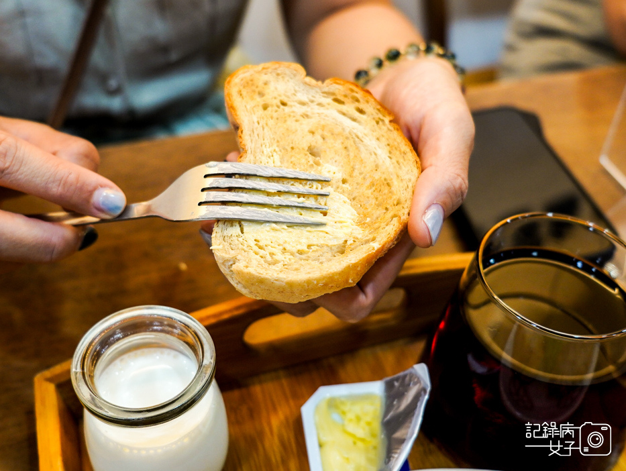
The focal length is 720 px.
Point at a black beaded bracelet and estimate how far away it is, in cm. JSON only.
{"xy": [408, 54], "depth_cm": 42.3}
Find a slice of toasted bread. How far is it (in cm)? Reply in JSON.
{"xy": [321, 149], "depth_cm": 34.8}
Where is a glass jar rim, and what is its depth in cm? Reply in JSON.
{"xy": [158, 409], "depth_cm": 25.6}
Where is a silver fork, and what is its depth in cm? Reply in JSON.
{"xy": [202, 196], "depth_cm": 30.3}
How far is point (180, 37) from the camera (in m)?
0.500
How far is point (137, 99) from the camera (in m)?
0.499
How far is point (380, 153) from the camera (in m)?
0.345
